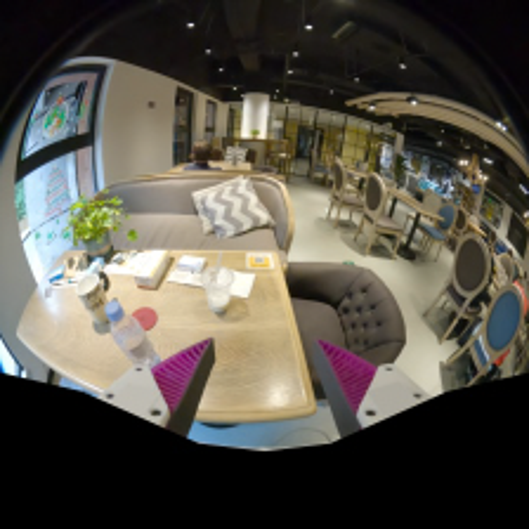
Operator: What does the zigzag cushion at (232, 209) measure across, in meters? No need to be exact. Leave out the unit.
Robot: 0.43
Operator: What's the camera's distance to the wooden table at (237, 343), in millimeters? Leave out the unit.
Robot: 485
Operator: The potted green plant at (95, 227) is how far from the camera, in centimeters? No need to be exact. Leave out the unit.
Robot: 60
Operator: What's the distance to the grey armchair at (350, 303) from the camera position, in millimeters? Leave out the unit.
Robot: 886
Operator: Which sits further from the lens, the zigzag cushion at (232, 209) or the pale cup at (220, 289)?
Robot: zigzag cushion
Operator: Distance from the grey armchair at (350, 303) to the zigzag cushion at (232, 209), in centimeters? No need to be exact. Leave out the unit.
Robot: 96
